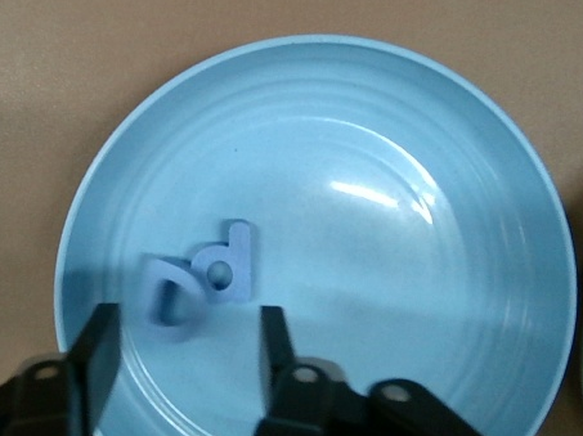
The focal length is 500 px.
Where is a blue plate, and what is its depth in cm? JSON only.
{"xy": [411, 268], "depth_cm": 21.0}
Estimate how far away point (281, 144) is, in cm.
20.7
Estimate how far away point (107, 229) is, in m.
0.20
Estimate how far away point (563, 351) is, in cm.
18.9
